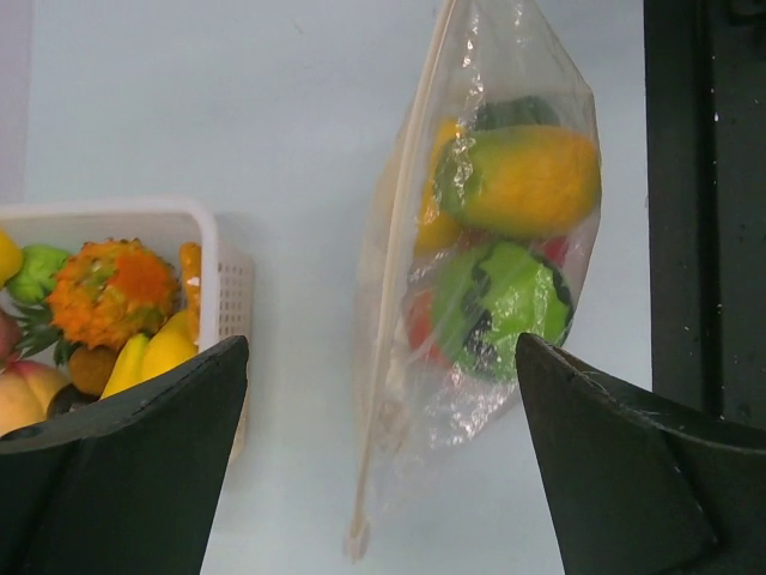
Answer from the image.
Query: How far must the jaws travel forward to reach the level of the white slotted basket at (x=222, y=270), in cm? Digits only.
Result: 17.9
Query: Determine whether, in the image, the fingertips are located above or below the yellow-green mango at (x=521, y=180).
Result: below
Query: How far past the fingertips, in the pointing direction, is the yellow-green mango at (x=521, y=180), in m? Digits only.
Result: 0.111
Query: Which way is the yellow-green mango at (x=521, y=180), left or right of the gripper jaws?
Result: right
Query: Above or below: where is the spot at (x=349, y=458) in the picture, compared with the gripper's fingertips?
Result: below
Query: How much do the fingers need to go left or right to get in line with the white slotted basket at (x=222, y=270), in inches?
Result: left 5.3
